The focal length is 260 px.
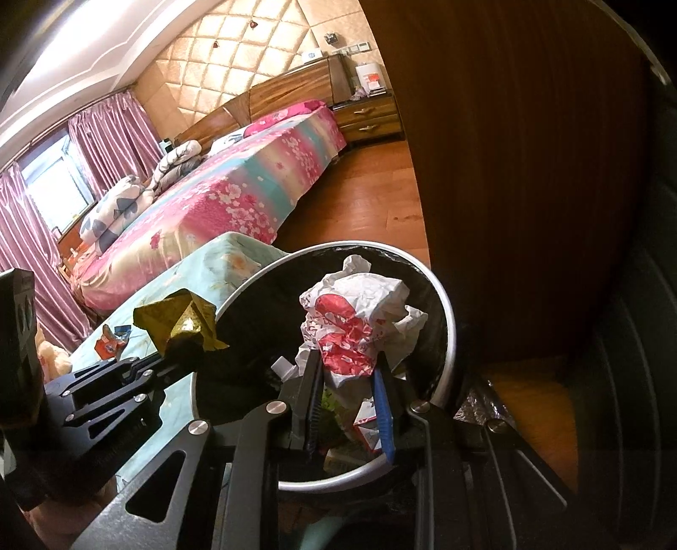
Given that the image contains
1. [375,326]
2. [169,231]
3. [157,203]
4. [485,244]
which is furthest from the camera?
[157,203]

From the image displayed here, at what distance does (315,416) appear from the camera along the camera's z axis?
79mm

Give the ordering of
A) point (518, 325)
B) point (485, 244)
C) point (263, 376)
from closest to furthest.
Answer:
point (263, 376) → point (485, 244) → point (518, 325)

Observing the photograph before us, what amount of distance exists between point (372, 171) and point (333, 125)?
620 mm

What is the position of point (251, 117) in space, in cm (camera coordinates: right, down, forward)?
(-81.4, -153.6, 180.5)

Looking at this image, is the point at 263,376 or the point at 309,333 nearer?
the point at 309,333

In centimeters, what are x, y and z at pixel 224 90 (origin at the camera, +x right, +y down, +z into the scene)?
(-110.6, -186.3, 167.7)

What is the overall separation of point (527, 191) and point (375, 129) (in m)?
1.81

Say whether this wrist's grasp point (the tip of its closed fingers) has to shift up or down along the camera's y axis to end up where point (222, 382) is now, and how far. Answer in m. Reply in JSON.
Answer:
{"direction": "down", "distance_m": 0.033}

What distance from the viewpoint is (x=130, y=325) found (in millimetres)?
326

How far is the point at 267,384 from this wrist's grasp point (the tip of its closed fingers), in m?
0.12

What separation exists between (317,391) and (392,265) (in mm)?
121

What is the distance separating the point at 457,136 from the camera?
8.68 inches

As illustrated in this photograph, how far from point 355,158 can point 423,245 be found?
3.623ft

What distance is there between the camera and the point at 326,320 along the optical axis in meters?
0.11

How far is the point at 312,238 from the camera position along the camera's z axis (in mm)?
1117

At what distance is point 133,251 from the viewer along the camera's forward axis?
708mm

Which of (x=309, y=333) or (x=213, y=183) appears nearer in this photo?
(x=309, y=333)

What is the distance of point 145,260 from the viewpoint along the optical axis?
67.9cm

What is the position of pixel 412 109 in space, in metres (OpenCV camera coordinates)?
(0.069, -0.186, 0.212)

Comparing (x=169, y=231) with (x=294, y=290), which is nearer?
(x=294, y=290)

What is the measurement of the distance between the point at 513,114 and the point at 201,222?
0.78 meters

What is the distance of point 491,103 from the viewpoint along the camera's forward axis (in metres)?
0.18

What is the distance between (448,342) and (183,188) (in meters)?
1.30

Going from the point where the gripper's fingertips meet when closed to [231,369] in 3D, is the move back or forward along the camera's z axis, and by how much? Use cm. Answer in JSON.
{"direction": "forward", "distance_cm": 6.6}

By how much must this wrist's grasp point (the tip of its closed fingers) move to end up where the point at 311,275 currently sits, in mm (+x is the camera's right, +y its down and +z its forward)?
(-31, -52, 101)

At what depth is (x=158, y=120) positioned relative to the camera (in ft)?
6.11
